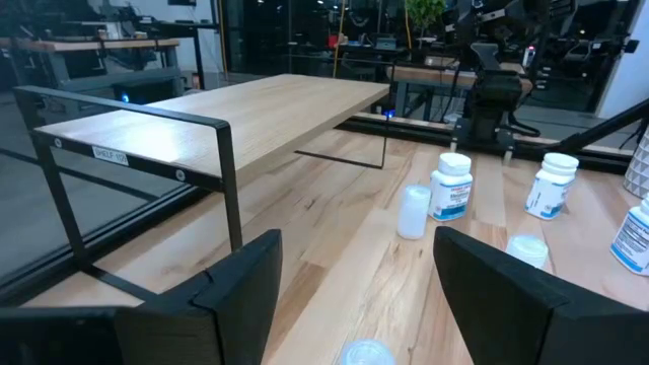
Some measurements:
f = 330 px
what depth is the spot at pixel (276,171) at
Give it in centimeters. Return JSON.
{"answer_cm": 56.7}

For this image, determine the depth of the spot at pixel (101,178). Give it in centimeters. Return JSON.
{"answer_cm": 221.3}

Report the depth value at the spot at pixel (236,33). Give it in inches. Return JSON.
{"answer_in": 144.4}

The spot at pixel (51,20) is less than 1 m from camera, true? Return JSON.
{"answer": false}

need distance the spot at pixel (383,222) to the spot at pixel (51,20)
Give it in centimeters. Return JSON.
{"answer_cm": 362.2}

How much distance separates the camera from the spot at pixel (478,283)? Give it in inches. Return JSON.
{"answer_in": 3.1}

